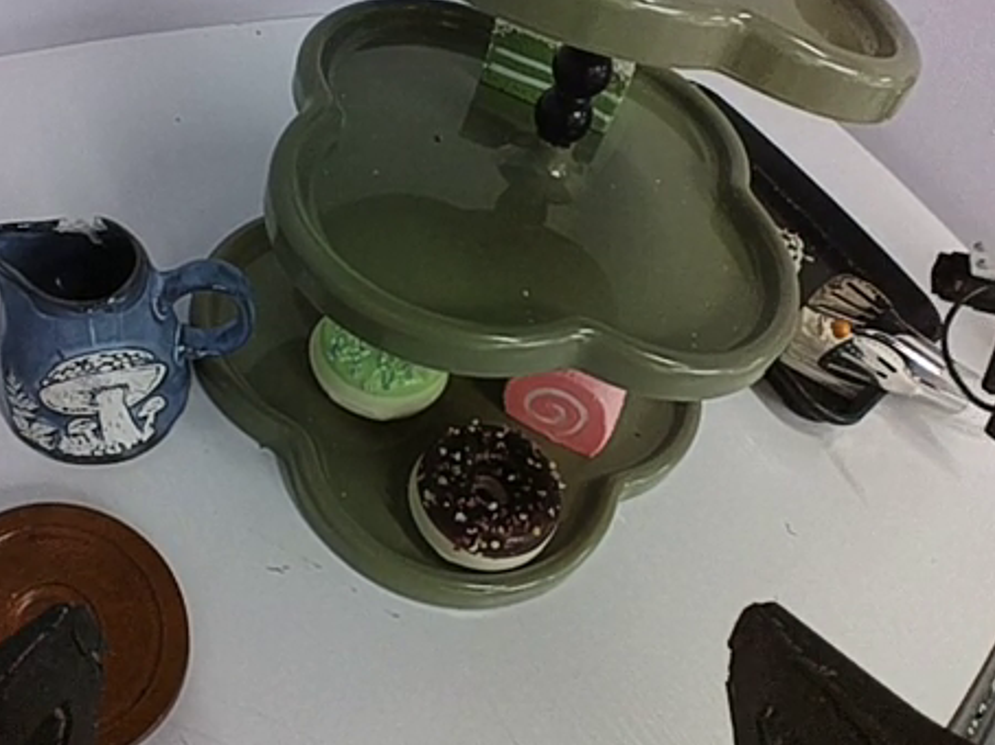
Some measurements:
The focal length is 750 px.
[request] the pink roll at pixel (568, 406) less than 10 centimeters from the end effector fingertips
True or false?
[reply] false
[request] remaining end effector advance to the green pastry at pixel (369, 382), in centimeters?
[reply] roughly 22.4 centimeters
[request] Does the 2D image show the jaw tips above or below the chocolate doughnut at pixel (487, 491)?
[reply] below
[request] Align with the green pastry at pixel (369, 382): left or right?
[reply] left
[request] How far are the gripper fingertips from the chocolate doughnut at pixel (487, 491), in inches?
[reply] roughly 8.6 inches
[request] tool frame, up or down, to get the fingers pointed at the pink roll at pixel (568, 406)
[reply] down
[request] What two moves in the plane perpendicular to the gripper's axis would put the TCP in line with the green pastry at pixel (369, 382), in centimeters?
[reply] 2.4 centimeters left; 10.3 centimeters down
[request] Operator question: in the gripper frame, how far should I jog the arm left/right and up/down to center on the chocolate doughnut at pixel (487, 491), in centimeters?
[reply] 2.8 centimeters right; 12.8 centimeters down
